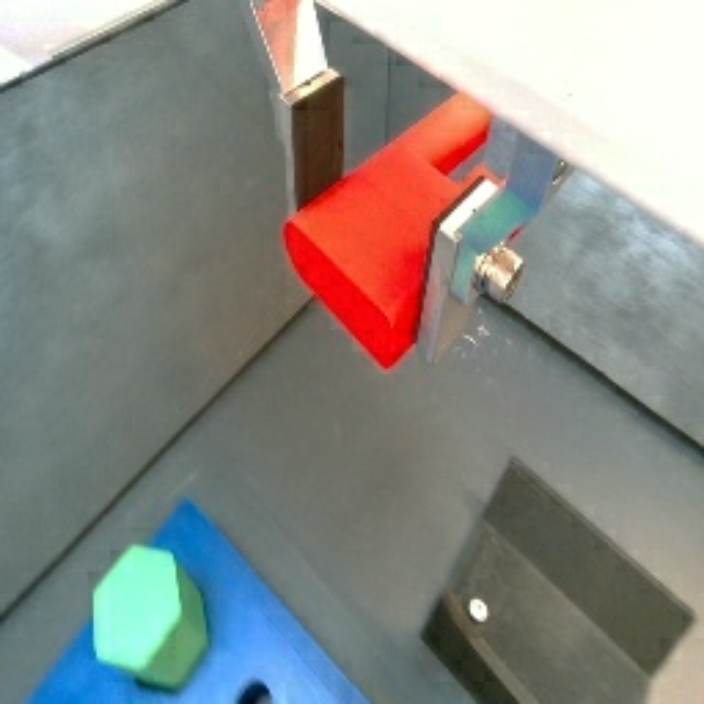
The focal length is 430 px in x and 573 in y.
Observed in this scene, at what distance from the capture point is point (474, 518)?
1.032 feet

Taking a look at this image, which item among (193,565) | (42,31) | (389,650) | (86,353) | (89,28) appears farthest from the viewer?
(89,28)

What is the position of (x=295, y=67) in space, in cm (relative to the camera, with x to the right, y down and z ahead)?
(-1.5, -6.9, 13.6)

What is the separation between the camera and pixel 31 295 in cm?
28.5

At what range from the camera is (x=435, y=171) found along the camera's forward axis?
0.163 m

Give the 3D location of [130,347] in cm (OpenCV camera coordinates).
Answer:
(-15.9, -0.4, 31.9)

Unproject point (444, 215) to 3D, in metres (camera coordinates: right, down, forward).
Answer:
(0.026, -0.027, 0.112)

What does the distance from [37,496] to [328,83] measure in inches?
11.27

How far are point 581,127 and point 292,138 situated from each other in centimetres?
9.8

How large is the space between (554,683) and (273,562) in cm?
18.7

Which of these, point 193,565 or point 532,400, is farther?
point 532,400

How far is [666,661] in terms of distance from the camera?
27.1cm

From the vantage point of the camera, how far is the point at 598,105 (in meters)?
0.062

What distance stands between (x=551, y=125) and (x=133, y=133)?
329 mm

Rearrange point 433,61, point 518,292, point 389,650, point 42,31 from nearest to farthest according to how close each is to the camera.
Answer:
point 433,61
point 389,650
point 518,292
point 42,31

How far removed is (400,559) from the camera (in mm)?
301

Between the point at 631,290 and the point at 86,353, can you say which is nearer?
the point at 86,353

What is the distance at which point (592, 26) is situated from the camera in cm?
6.4

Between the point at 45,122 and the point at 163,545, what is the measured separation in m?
0.227

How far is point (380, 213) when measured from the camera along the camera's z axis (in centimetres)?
15.2

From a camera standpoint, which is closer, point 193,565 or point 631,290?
point 193,565

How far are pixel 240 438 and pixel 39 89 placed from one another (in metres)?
0.229

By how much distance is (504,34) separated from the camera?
69mm
